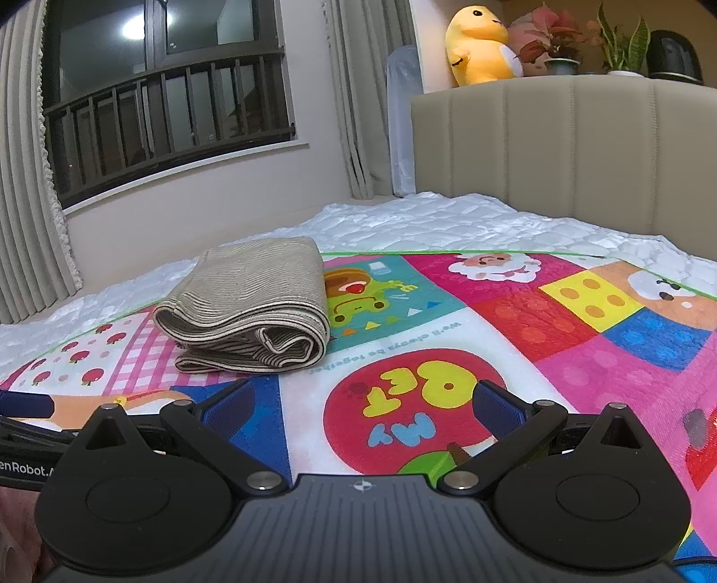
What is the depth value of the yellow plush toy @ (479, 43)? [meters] 0.740 meters.
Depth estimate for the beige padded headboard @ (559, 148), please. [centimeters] 56.5 centimeters.
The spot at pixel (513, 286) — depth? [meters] 0.345 meters.
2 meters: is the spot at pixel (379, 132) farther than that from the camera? No.
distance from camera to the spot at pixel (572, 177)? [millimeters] 564 millimeters.
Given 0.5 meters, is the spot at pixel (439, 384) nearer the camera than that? Yes.
